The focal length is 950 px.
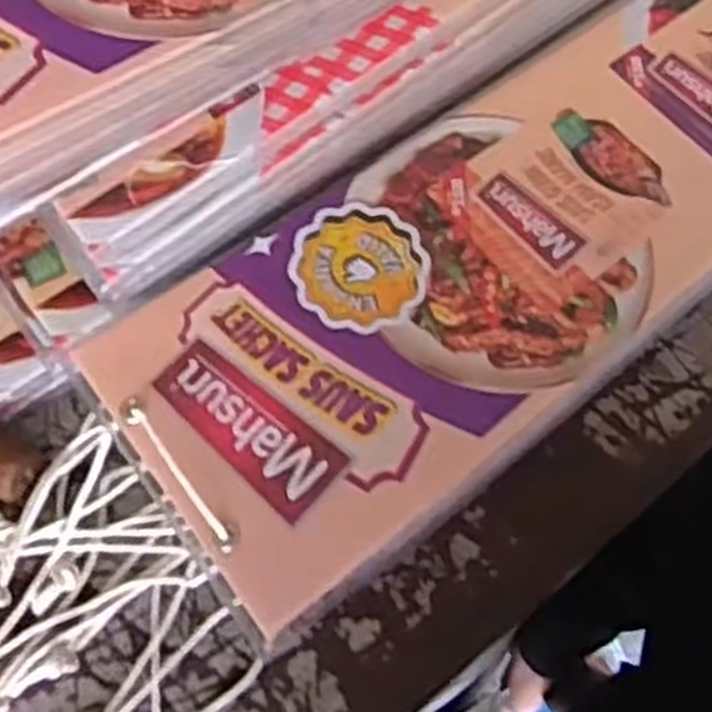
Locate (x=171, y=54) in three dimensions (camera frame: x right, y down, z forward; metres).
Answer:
(-0.066, -0.109, 0.342)

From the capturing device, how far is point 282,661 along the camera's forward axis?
1.213 ft

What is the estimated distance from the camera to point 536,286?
0.370m

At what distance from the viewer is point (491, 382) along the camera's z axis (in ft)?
1.159

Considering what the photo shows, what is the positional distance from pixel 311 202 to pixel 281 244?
2.5cm

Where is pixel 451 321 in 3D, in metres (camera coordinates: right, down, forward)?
(0.037, -0.014, 0.365)

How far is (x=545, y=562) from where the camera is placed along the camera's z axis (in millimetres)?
372

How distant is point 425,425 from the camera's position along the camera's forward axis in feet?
1.142

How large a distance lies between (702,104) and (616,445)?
15.7cm

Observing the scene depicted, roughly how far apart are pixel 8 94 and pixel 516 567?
0.819 ft

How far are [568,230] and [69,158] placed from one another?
7.51 inches

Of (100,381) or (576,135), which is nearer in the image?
(100,381)

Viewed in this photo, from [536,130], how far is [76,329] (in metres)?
0.203

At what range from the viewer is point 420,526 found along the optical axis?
0.338 m

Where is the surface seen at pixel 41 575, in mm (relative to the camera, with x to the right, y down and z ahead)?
(-110, 75, 382)

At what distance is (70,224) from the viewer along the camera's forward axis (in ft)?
1.181

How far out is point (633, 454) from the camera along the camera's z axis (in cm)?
38.1

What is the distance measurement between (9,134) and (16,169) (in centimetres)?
1.3

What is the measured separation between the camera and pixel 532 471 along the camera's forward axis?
381 millimetres

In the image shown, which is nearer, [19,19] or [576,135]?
[19,19]
